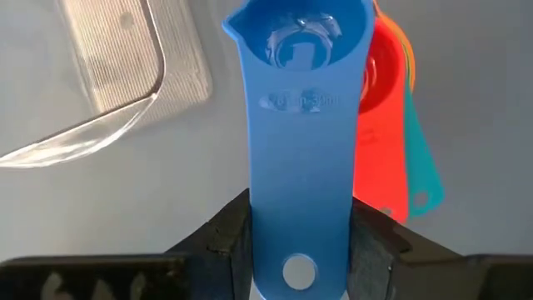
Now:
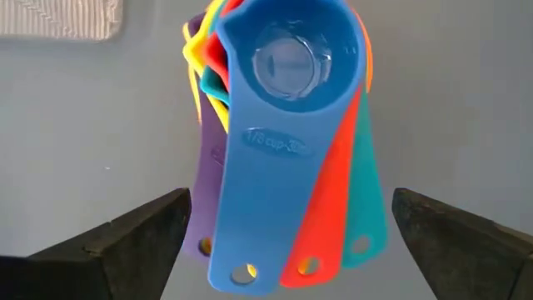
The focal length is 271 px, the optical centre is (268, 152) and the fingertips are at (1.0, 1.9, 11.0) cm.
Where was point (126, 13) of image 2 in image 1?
[212, 76]
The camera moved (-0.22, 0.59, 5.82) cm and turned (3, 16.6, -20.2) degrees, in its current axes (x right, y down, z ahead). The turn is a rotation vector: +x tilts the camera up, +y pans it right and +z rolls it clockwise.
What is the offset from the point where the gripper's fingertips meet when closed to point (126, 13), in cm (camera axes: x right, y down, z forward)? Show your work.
In image 1: (212, 76)
Lens distortion: small
With the camera's turn undone = (212, 76) rotated by (-3, -16.6, 20.2) degrees = (157, 55)
Shift in y = 55 - 13 = 42 px
Pixels from centre = 55 - 152 = -97 px
Depth = (focal length * move down - pixels from centre * move ahead) / shift = (271 * 0.59 - (-97) * 5.82) / 42 = (159.89 - (-564.54)) / 42 = 724.43 / 42 = 17.2 cm
Right of the camera: about -9.1 cm
Down from the camera: about -8.9 cm
Offset = (right, down, depth) - fingertips = (-9.1, -8.9, 17.2) - (1.0, 1.9, 11.0) = (-10.1, -10.8, 6.2) cm
Is that point where the fingertips would close? no
